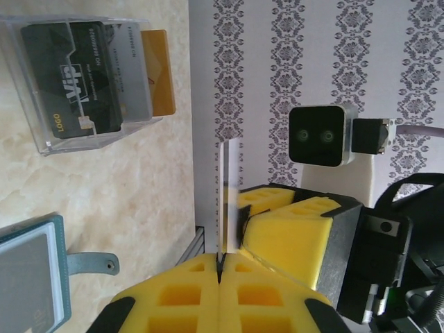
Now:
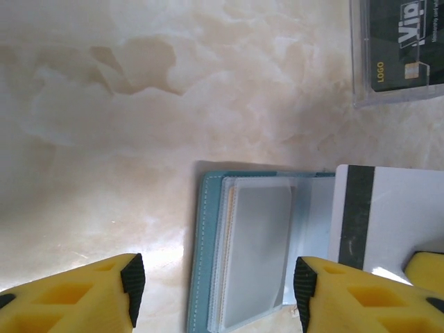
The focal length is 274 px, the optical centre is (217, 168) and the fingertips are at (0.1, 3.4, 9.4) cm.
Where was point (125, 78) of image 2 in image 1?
out of view
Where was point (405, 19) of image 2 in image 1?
[67, 78]
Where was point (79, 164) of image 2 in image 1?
out of view
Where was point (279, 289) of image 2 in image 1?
out of view
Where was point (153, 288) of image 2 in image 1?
out of view
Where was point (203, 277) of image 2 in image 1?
out of view
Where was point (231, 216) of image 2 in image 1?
out of view
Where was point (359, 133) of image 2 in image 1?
[55, 176]
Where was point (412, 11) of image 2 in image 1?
[70, 72]
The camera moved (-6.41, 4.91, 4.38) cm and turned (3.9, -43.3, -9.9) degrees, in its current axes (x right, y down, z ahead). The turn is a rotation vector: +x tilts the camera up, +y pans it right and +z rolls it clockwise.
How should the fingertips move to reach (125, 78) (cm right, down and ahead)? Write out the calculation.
Same point in image 1: out of view, so can't triangulate
Depth ≈ 12.6 cm
Right of the camera = (x - centre x) * depth / focal length = (125 - 217) * 12.6 / 274 = -4.2 cm
Down from the camera = (y - centre y) * depth / focal length = (78 - 168) * 12.6 / 274 = -4.1 cm
Offset = (right, down, depth) - fingertips = (-4.2, -4.1, 12.6) - (0.1, 3.4, 9.4) = (-4.3, -7.5, 3.2) cm
Between the fingers? no
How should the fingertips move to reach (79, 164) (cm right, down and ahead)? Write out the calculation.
Same point in image 1: out of view, so can't triangulate
Depth ≈ 12.1 cm
Right of the camera = (x - centre x) * depth / focal length = (79 - 217) * 12.1 / 274 = -6.1 cm
Down from the camera = (y - centre y) * depth / focal length = (164 - 168) * 12.1 / 274 = -0.2 cm
Offset = (right, down, depth) - fingertips = (-6.1, -0.2, 12.1) - (0.1, 3.4, 9.4) = (-6.2, -3.6, 2.7) cm
Between the fingers? no
